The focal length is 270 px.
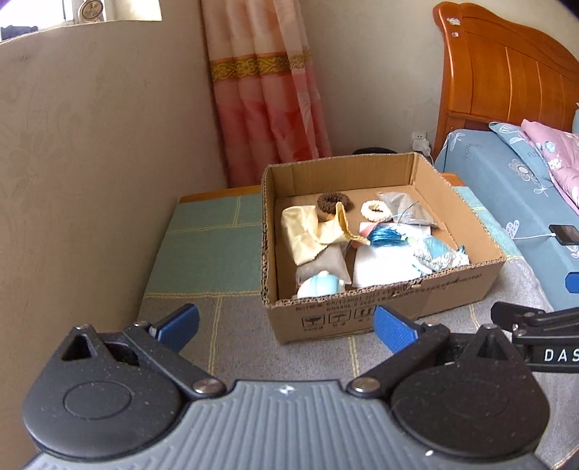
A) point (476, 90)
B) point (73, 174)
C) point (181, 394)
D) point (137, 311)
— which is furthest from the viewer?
point (476, 90)

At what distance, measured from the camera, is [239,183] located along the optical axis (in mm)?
875

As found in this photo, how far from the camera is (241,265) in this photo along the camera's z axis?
354 millimetres

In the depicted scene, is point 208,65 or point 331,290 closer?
point 331,290

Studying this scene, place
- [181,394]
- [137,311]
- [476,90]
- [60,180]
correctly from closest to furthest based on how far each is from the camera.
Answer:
[181,394], [60,180], [137,311], [476,90]

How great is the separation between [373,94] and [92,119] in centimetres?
115.8

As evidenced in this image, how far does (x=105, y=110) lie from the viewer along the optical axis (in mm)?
260

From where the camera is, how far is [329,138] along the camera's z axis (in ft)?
3.936

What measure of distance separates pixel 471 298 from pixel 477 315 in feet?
0.085

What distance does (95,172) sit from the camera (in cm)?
25.6

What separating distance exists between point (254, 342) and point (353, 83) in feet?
3.780

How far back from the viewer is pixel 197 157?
60.5 centimetres

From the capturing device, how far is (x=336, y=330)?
25.6cm

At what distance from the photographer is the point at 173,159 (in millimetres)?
476

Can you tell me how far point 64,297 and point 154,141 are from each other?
30.7 cm

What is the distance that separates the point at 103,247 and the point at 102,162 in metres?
0.107

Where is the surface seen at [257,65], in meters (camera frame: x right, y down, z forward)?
(-0.084, -0.510, 0.649)

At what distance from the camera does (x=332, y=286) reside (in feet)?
0.807

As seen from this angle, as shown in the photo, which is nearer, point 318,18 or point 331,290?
point 331,290

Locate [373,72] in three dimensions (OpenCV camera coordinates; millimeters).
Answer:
(386, -756, 979)

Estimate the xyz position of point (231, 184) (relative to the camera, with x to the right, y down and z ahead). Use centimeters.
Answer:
(-18.5, -19.6, 88.3)

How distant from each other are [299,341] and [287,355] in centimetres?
2.0

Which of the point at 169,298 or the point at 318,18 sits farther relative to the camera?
the point at 318,18
